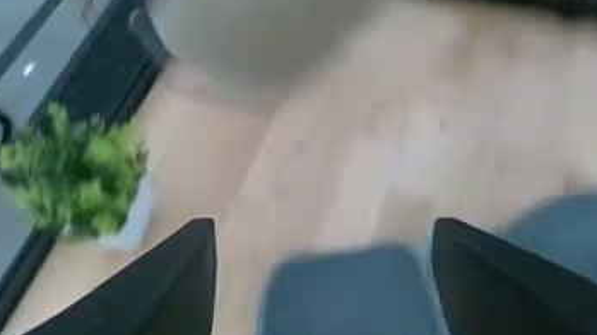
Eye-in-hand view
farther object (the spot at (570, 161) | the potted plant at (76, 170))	The spot at (570, 161)
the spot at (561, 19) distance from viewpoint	65.9 cm
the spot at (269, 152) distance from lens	59.5 cm
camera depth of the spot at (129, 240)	52.0 cm
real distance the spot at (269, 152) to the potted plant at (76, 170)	21.6 cm
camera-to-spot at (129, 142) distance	46.5 cm
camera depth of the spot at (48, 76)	185.6 cm
